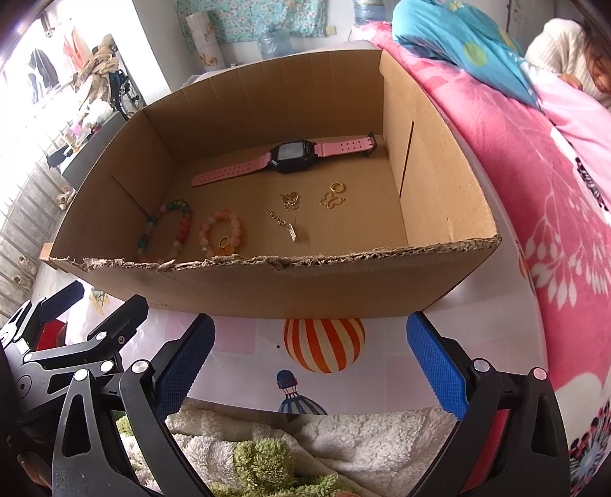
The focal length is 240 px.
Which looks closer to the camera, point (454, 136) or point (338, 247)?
point (454, 136)

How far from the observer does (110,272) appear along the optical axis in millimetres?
105

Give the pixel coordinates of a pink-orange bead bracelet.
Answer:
(222,236)

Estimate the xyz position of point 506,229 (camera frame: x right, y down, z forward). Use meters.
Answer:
(0.187, -0.018, 0.164)

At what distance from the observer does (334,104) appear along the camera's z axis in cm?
23.0

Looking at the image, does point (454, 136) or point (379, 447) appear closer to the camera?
point (454, 136)

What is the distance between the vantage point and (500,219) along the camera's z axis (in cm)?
17.0

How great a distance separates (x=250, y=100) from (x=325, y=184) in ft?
0.432

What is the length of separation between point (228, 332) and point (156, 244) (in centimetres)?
14.6

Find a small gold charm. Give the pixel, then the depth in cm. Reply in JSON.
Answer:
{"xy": [290, 200], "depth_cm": 23.4}

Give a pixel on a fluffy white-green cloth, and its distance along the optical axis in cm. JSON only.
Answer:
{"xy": [286, 453], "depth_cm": 15.3}

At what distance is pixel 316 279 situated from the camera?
93mm

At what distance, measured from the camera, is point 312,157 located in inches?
9.48

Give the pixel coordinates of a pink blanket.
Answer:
(539, 189)

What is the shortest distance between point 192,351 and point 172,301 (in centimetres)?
8.5

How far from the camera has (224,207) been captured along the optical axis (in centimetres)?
24.7

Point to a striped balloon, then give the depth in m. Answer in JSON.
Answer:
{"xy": [324, 343], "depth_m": 0.168}

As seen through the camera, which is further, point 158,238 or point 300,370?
point 158,238

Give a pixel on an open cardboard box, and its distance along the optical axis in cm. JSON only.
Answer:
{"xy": [266, 287], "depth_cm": 10.4}

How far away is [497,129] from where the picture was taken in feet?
0.688

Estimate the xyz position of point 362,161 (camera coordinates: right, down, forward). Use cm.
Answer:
(6.1, -9.5, 24.4)

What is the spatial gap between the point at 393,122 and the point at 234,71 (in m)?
0.174

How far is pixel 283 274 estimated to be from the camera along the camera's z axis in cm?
8.8
